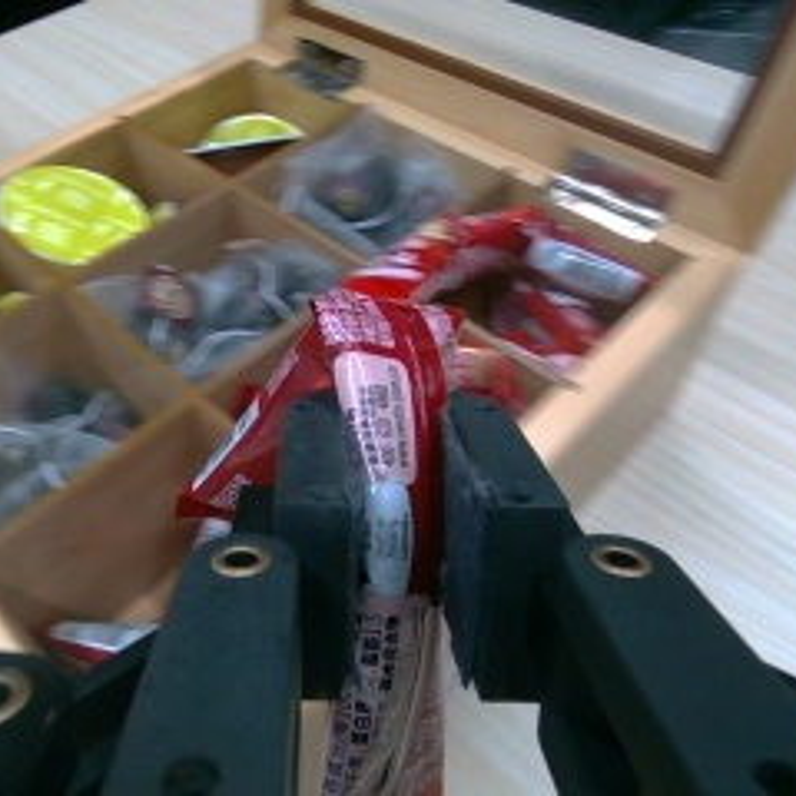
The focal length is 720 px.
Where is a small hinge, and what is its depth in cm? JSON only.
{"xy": [598, 190], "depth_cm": 24.0}
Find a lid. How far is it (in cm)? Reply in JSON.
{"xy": [568, 58], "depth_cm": 45.4}
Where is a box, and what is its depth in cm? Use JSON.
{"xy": [77, 558], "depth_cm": 18.8}
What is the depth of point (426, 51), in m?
0.274
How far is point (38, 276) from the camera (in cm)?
23.5
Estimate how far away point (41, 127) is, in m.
0.432
